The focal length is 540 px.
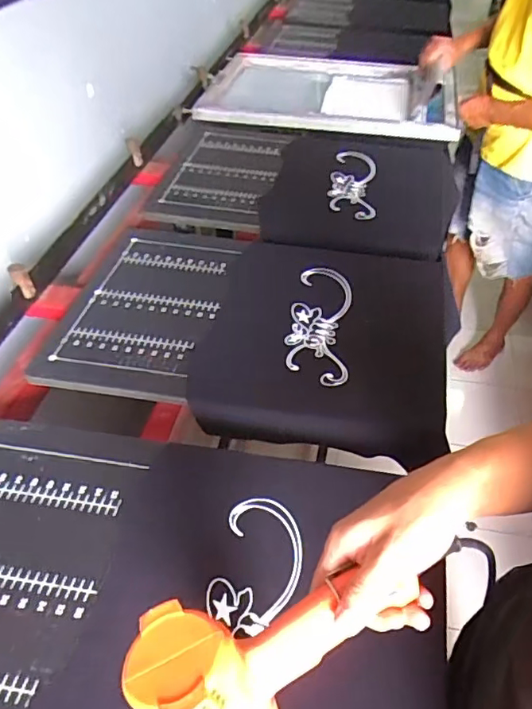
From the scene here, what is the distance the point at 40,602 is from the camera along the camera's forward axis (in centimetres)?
55.8

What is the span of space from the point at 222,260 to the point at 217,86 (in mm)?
851

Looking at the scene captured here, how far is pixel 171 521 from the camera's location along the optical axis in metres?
0.624

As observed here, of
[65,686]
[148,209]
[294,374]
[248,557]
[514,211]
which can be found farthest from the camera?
[514,211]

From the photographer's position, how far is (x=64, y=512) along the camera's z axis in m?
0.641

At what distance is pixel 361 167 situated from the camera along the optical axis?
1.280 metres

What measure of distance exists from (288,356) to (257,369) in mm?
54

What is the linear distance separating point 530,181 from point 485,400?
899mm

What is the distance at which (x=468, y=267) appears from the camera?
6.703 feet

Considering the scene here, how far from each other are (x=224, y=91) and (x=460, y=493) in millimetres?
1599

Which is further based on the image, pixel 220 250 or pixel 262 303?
pixel 220 250

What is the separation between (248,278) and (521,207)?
1.012m

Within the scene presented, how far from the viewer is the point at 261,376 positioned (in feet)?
2.600

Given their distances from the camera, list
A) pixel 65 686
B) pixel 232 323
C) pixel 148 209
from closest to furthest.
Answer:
pixel 65 686, pixel 232 323, pixel 148 209

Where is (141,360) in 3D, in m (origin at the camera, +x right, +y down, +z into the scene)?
(-0.182, 0.011, 0.828)

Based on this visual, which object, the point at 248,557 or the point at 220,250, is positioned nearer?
the point at 248,557

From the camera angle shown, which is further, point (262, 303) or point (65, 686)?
point (262, 303)

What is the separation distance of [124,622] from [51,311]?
1.975 feet

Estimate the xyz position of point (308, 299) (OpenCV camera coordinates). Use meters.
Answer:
(0.075, -0.092, 0.923)

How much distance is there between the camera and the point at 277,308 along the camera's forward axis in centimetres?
90.6

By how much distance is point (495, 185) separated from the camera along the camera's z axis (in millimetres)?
1573

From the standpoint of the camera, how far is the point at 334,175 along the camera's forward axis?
1244mm

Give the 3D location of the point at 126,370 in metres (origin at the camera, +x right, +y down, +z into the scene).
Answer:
(-0.201, 0.026, 0.813)
